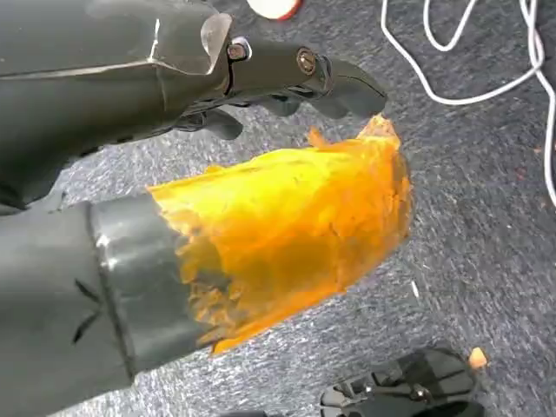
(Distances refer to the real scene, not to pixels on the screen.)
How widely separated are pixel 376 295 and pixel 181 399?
1.426ft

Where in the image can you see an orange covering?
[299,227]

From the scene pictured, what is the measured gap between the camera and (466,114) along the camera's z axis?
0.575 m

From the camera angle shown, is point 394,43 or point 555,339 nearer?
point 555,339

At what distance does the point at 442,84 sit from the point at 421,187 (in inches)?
6.90

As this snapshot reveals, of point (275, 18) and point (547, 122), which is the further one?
point (275, 18)

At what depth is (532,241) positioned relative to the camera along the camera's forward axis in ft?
1.642

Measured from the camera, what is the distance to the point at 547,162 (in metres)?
0.508

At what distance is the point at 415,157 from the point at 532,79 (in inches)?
7.90

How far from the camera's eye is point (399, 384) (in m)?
0.530

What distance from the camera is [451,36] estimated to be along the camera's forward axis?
0.612 m

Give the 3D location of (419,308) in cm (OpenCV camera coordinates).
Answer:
(21.4, 15.2, 55.3)

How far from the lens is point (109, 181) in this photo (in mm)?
925

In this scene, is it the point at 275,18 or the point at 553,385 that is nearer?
the point at 553,385

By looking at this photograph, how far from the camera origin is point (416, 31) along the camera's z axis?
2.105ft

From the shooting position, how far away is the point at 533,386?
47.0 cm

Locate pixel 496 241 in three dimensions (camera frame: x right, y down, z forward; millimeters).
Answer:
(314, 47, 521)

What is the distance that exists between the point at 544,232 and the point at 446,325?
18.6 centimetres
